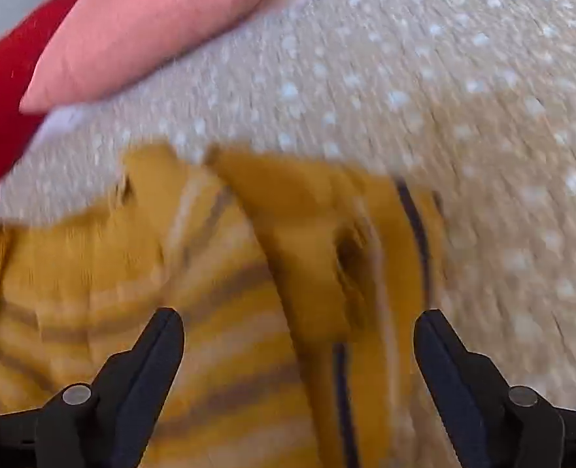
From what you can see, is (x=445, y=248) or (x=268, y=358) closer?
(x=268, y=358)

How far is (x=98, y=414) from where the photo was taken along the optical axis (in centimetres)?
6.9

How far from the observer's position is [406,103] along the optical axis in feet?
0.857

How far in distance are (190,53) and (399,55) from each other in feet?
0.990

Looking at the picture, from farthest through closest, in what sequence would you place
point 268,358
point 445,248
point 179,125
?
point 179,125 → point 445,248 → point 268,358

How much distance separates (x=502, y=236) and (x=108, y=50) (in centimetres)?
48.3

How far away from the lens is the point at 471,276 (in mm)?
181

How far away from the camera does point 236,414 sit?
148 millimetres

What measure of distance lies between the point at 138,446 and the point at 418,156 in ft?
0.710

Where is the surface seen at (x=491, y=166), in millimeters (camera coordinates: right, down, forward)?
(116, -37, 206)

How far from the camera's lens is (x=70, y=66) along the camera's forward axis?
1.478 ft

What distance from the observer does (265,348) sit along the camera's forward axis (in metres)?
0.155

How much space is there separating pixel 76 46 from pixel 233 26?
21.6 centimetres

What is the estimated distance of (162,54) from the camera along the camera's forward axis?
1.496ft

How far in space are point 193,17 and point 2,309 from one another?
37.1 centimetres

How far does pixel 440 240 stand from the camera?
0.601 feet

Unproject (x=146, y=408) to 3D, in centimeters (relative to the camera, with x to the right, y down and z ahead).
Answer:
(-3.2, 4.0, 8.2)

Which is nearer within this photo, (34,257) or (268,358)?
(268,358)

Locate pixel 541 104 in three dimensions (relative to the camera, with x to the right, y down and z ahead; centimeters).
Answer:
(16.0, -7.9, 20.7)

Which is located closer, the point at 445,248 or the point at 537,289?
the point at 537,289

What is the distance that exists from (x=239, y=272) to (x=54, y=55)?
0.495m

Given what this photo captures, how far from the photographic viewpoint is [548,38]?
0.230 metres

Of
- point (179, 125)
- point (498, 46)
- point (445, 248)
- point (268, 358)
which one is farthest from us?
point (179, 125)
